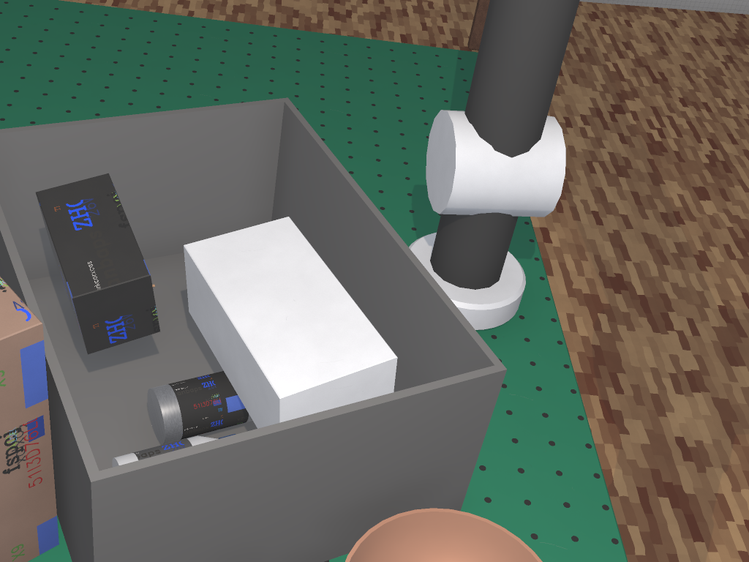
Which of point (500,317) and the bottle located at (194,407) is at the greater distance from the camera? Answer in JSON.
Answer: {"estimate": "point (500,317)"}
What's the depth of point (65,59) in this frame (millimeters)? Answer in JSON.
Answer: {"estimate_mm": 1310}
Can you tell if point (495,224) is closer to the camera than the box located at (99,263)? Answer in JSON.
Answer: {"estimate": false}
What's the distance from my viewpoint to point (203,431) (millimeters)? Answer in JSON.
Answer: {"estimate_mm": 825}
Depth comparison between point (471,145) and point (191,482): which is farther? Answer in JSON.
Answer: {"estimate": "point (471,145)"}
